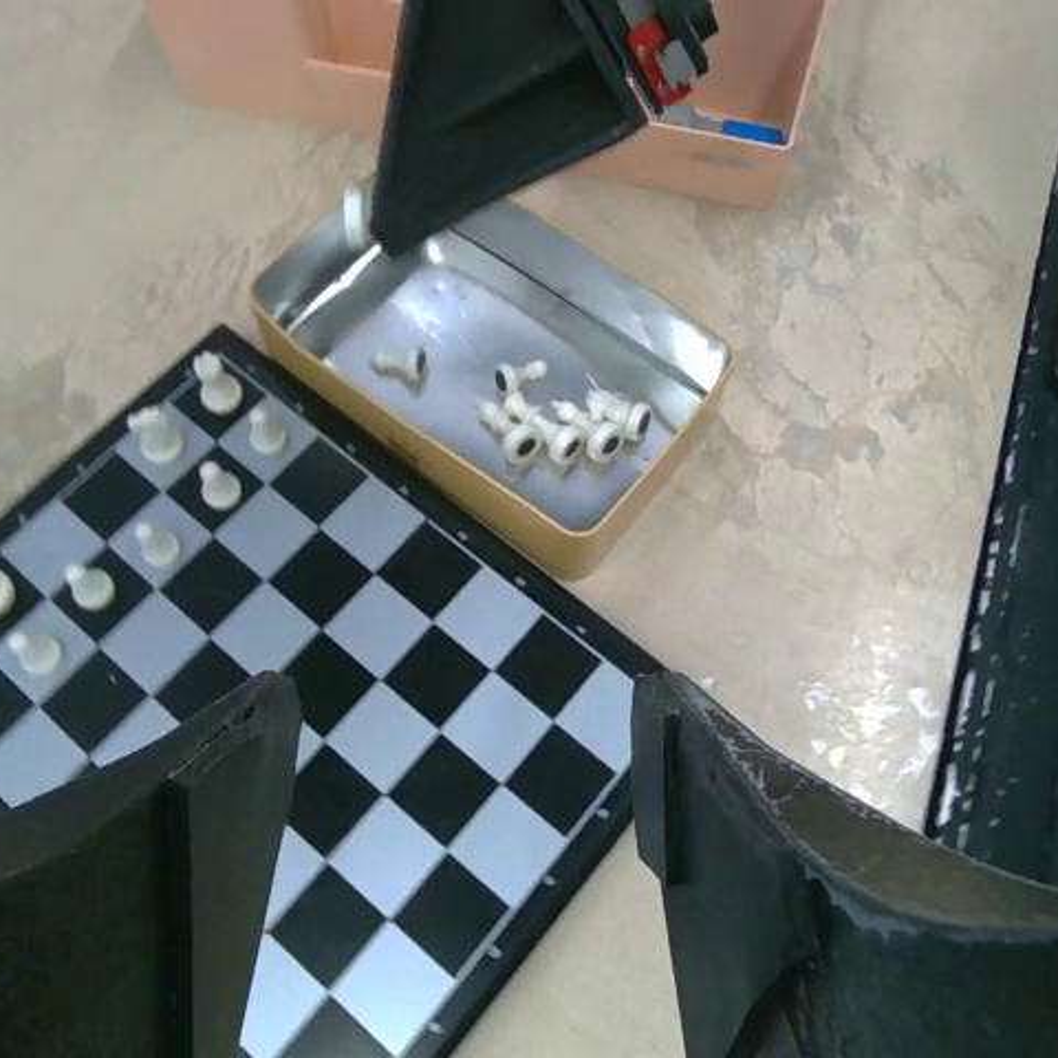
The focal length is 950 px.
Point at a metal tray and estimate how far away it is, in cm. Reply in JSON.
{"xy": [501, 296], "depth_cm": 45.9}
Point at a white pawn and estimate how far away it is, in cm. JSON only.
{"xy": [221, 391], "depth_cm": 41.8}
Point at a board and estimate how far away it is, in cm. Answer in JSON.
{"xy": [338, 585], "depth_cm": 39.1}
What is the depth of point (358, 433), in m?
0.419
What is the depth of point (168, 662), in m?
0.376
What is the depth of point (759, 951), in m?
0.082
